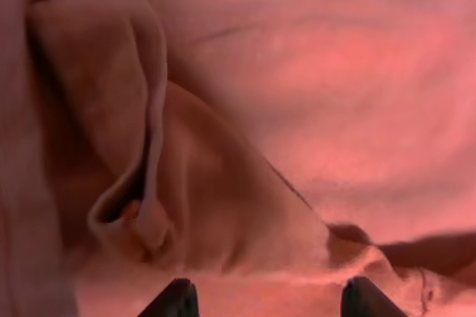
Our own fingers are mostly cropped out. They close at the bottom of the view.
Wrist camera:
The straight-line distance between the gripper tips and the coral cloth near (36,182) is 6.0 cm.
